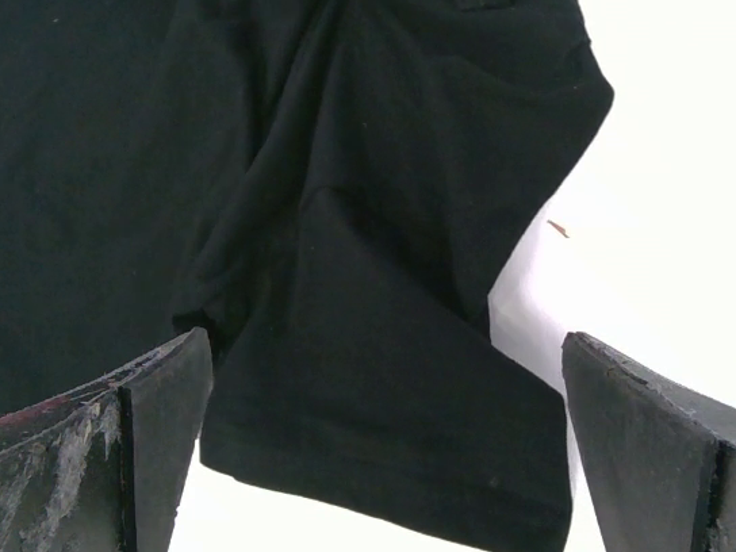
[request] Estimate how far from the lens point [180, 524] is.
1: 30 centimeters
2: 18 centimeters
[reply] 1
[request] How far does the black sleeve seen at [395, 368] lie from the point of view of this shot?
1: 27 centimeters
2: 52 centimeters
3: 7 centimeters
4: 14 centimeters
[reply] 1
[request] The black sleeve seen at [395, 368] and point [238, 324]: distance?
1: 9 centimeters
2: 5 centimeters
[reply] 1
[request] point [229, 547] or point [452, 485] nearer to camera
1: point [452, 485]
2: point [229, 547]
[reply] 1
[request] what is distance of point [345, 425] to the camera
1: 53 centimeters
2: 27 centimeters
[reply] 2
[request] What's the z-distance of point [539, 249] from the camera?
1: 88 centimeters
2: 47 centimeters
3: 14 centimeters
4: 25 centimeters
[reply] 4
[request] How much distance separates the camera from point [238, 324]?
1: 7 centimeters
2: 63 centimeters
3: 30 centimeters
4: 14 centimeters
[reply] 3
